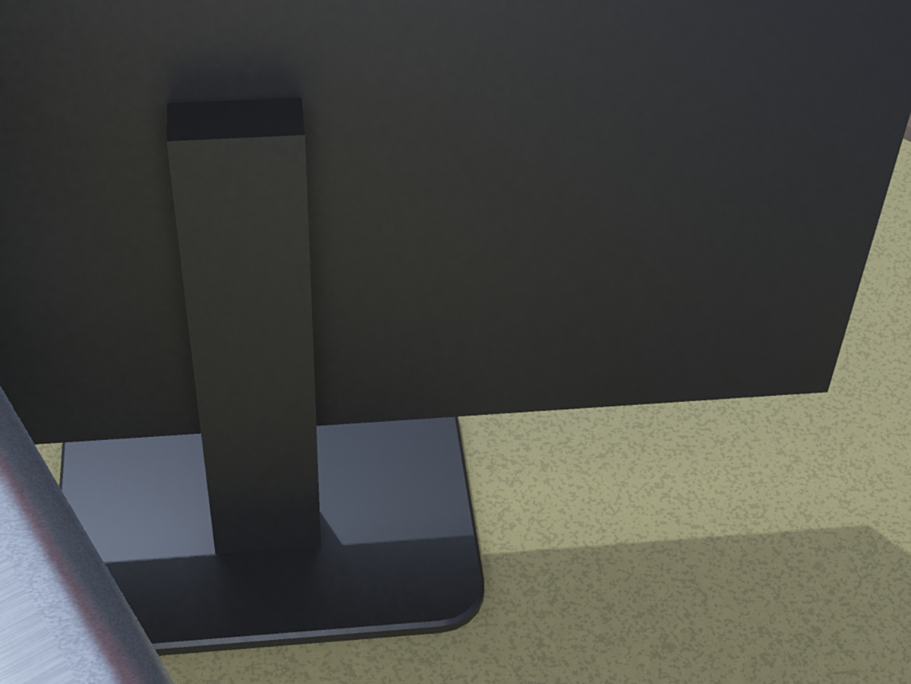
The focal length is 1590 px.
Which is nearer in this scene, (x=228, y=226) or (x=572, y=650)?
(x=228, y=226)

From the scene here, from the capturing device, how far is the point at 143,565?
2.688ft

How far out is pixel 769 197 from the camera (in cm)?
73.1

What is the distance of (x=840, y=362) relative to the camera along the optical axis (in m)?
0.95

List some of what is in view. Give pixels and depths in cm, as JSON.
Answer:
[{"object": "monitor", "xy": [433, 264], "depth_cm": 73.5}]

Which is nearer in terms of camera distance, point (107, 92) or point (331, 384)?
point (107, 92)

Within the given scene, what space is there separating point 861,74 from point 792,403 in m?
0.29

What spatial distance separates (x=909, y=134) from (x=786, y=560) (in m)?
1.81

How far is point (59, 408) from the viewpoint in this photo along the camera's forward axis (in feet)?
2.54

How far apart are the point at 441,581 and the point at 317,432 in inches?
4.79

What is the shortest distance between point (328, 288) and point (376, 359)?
0.177 ft

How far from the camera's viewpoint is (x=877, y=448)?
90.7 centimetres

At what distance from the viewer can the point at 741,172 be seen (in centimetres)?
71.8

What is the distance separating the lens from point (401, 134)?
0.68 meters

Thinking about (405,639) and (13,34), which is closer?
(13,34)

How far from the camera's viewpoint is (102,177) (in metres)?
0.68

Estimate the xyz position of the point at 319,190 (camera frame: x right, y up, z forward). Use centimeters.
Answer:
(-6.0, 6.6, 69.6)

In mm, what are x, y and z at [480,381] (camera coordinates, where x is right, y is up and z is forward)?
(12, -20, 796)
